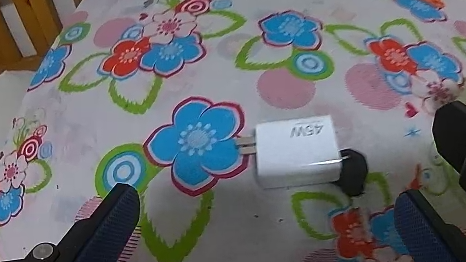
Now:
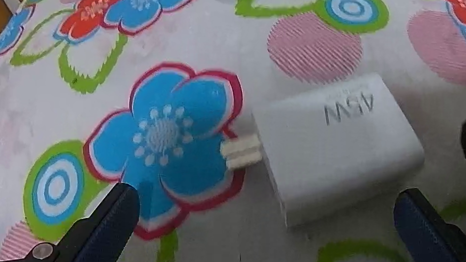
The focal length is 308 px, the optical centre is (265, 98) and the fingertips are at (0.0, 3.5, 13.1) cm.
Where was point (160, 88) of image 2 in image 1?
[192, 112]
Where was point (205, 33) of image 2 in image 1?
[216, 79]
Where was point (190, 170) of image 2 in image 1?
[217, 157]
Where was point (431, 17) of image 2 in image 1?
[363, 68]
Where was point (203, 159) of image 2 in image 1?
[224, 151]
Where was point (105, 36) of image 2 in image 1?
[144, 76]
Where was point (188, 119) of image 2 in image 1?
[213, 130]
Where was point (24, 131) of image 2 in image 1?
[89, 138]
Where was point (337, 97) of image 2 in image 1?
[300, 124]
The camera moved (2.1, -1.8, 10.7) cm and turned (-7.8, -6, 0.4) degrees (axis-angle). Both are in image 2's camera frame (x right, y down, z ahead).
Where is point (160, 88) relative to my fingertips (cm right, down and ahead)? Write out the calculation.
In image 1: (192, 112)
Lens distortion: small
With the camera's turn undone = (192, 112) rotated by (7.8, 6, -0.4) degrees = (225, 70)
Disparity in x = 225 - 160 = 65 px
Pixels from centre = 225 - 265 = -40 px
Depth = (focal length * move right - pixels from centre * move ahead) / disparity = (308 * 2.1 - (-40) * 10.7) / 65 = (646.8 - (-428)) / 65 = 1074.8 / 65 = 16.5 cm
Right of the camera: about -5.9 cm
Down from the camera: about -0.6 cm
Offset = (right, down, depth) - fingertips = (-5.9, -0.6, 16.5) - (0.0, 3.5, 13.1) = (-5.9, -4.1, 3.4) cm
If I closed now, would that point be between the fingertips? no
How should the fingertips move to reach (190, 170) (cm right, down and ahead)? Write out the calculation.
In image 1: (217, 157)
Lens distortion: small
With the camera's turn undone = (217, 157) rotated by (7.8, 6, -0.4) degrees = (250, 114)
Disparity in x = 250 - 190 = 60 px
Pixels from centre = 250 - 265 = -15 px
Depth = (focal length * move right - pixels from centre * move ahead) / disparity = (308 * 2.1 - (-15) * 10.7) / 60 = (646.8 - (-160.5)) / 60 = 807.3 / 60 = 13.5 cm
Right of the camera: about -3.4 cm
Down from the camera: about 3.2 cm
Offset = (right, down, depth) - fingertips = (-3.4, 3.2, 13.5) - (0.0, 3.5, 13.1) = (-3.4, -0.3, 0.4) cm
If I closed now, would that point be between the fingertips? maybe
